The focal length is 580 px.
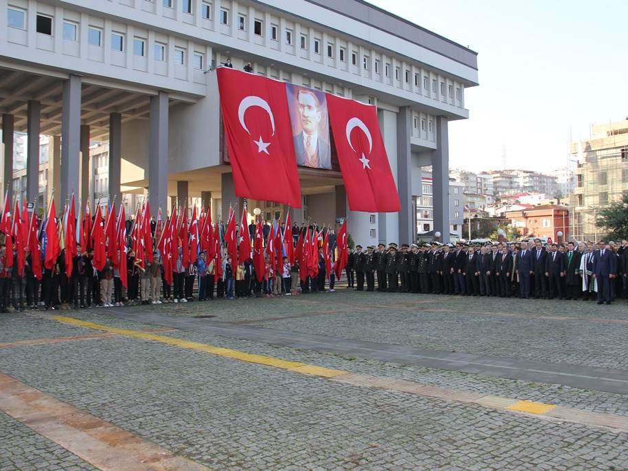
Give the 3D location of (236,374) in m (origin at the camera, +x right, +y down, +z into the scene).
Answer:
(-0.98, 1.77, 7.34)

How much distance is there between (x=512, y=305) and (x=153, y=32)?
22.0 metres

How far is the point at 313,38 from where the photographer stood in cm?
3503

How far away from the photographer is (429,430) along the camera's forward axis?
5.06 meters

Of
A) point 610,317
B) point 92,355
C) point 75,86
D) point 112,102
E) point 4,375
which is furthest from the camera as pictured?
point 112,102

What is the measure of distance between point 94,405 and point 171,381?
1170mm

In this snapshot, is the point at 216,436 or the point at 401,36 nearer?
the point at 216,436

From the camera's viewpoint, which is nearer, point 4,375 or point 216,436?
point 216,436

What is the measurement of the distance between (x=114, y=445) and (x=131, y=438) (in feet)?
0.60

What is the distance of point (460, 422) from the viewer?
529 cm

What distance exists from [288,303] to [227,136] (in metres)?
11.2

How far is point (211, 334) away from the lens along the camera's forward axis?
10.9 metres

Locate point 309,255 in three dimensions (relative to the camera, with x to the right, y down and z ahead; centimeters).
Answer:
(-16, 76, 2202)

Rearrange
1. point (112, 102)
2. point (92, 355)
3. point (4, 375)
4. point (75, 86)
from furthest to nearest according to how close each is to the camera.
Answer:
1. point (112, 102)
2. point (75, 86)
3. point (92, 355)
4. point (4, 375)

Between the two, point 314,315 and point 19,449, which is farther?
point 314,315

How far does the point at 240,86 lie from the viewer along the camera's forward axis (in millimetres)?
27185

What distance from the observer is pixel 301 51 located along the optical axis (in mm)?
34499

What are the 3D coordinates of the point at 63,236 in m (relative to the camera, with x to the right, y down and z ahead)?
(-6.75, 0.04, 15.57)

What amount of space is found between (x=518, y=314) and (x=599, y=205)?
168ft

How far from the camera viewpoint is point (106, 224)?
16.4 meters

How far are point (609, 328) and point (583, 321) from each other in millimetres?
1292

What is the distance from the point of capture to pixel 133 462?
14.3 feet

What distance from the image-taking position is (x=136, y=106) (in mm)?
32775
